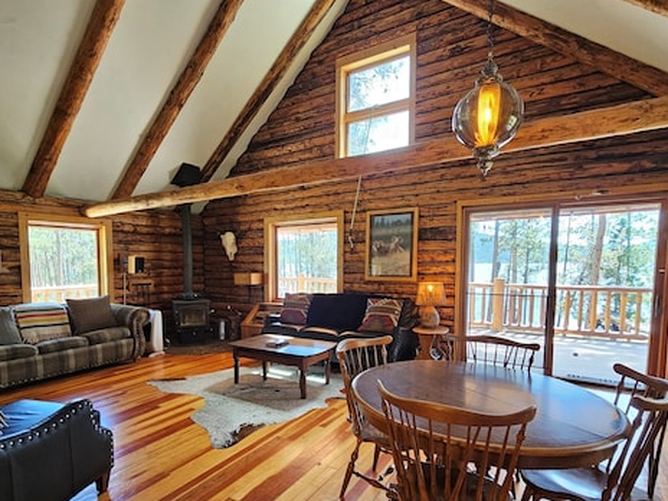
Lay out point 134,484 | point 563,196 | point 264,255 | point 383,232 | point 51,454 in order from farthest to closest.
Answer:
point 264,255
point 383,232
point 563,196
point 134,484
point 51,454

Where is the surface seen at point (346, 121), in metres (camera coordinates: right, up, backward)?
(0.15, 1.88, -6.00)

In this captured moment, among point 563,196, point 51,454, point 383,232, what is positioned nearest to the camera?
point 51,454

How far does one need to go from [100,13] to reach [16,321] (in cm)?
353

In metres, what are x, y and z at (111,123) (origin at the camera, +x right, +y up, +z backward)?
(-2.91, 1.64, -5.00)

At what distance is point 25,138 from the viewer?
4.56 m

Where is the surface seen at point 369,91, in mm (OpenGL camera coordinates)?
(468, 2244, -5872)

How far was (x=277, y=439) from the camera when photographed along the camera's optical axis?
2.83 metres

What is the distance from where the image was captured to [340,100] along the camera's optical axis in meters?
5.96

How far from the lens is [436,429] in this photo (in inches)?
60.0

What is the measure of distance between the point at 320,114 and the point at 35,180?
4096 mm

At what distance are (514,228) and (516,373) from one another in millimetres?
2948

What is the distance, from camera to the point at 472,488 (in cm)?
170

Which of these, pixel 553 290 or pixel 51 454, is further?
pixel 553 290

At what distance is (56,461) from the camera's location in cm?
170

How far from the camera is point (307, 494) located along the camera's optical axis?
7.13 ft

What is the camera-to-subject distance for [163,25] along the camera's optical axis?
4432 millimetres

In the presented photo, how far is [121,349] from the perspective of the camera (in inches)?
190

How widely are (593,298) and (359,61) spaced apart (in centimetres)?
439

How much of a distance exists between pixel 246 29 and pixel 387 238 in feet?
10.7

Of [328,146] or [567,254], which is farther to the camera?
[328,146]

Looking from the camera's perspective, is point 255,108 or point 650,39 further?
point 255,108

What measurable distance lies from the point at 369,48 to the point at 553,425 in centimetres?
545
